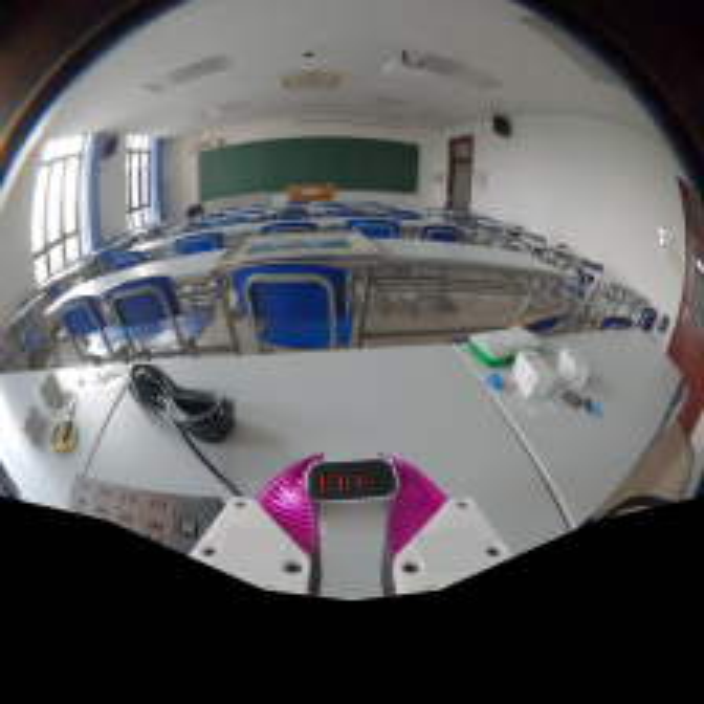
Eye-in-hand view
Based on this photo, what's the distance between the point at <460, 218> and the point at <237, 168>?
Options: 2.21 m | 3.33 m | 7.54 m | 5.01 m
5.01 m
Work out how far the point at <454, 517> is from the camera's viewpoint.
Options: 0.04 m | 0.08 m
0.08 m
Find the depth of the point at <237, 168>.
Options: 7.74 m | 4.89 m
4.89 m
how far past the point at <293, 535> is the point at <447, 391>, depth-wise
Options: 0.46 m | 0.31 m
0.31 m
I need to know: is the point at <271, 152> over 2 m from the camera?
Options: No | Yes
Yes
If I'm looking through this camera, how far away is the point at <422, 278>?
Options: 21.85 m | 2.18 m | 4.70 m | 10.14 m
2.18 m
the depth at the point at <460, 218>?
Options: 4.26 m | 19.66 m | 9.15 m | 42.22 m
4.26 m
